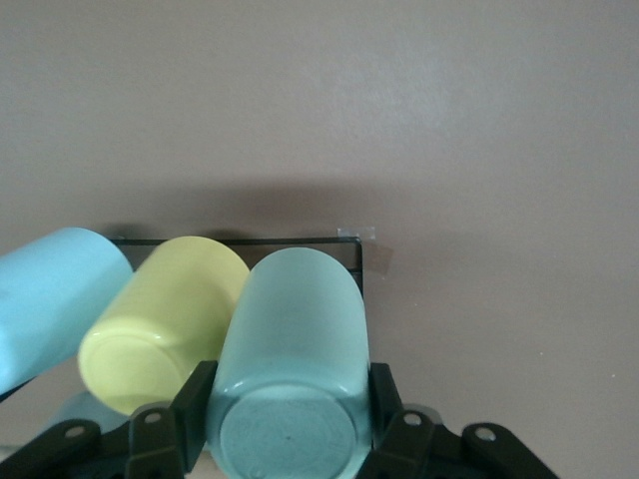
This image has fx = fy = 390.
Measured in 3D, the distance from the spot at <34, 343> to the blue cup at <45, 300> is 22 mm.
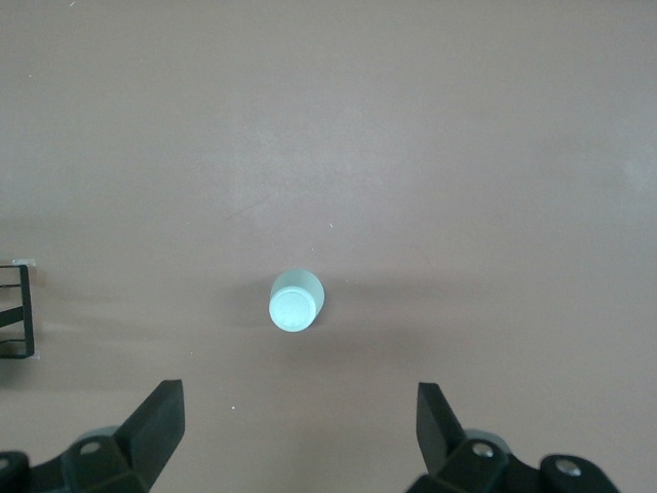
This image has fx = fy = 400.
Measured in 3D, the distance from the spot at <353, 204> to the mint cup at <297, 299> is 160 mm.
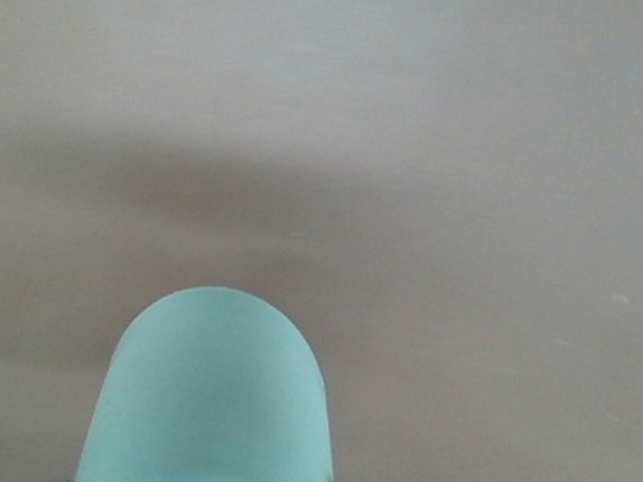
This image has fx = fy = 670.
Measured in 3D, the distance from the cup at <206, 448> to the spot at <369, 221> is 270 mm.
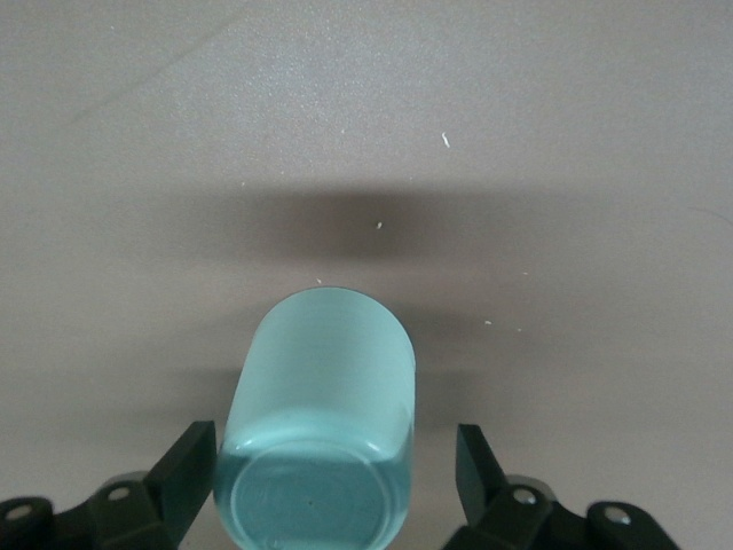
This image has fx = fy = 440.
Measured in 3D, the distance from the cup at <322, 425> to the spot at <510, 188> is 120 mm.
